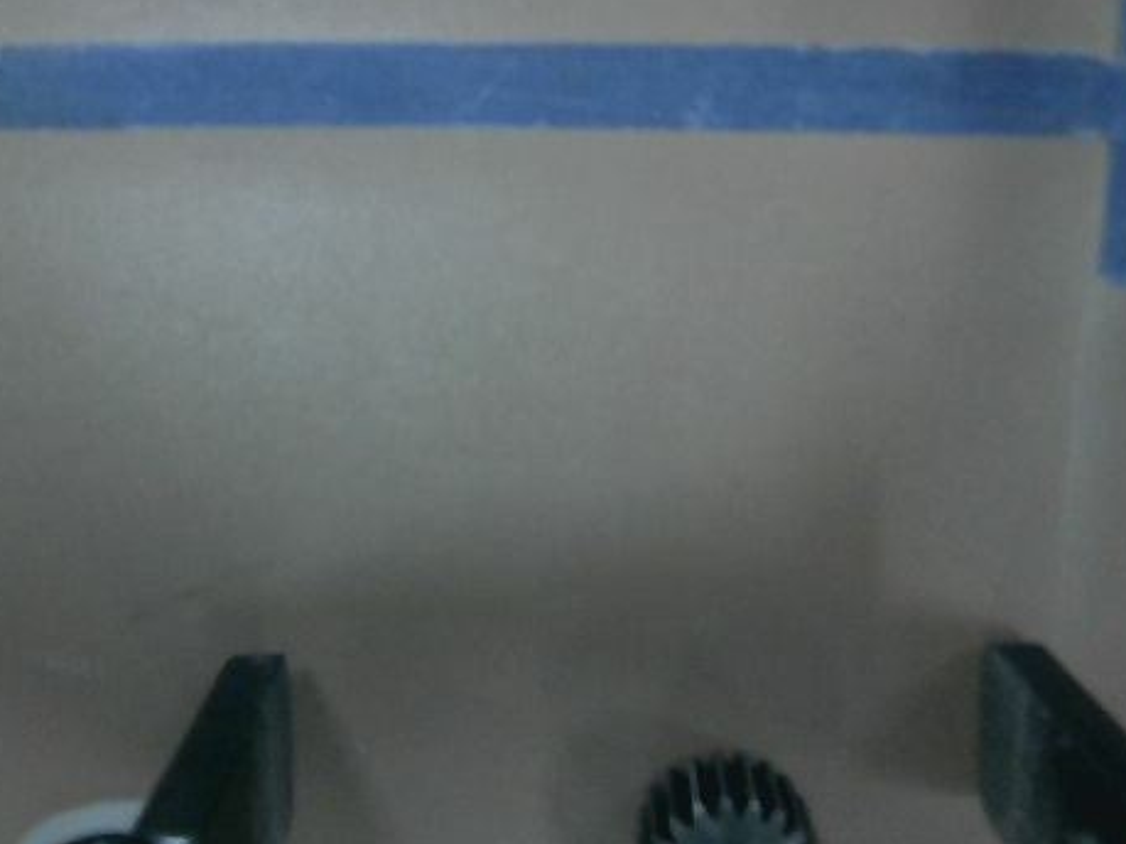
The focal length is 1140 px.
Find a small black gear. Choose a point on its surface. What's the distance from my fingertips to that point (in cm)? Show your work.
Where the fingertips would meet: at (627, 675), depth ≈ 16.0 cm
Small black gear: at (732, 801), depth ≈ 13.8 cm
Ahead = object depth − fingertip depth = 13.8 − 16.0 = -2.2 cm
Right of the fingertips ≈ 1.1 cm
Down from the fingertips ≈ 0.7 cm
Straight-line distance = √(ahead² + right² + down²) = √((-2.2)² + 1.1² + 0.7²) = 2.6 cm
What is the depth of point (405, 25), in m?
0.134
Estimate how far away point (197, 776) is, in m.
0.116
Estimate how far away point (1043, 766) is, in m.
0.127
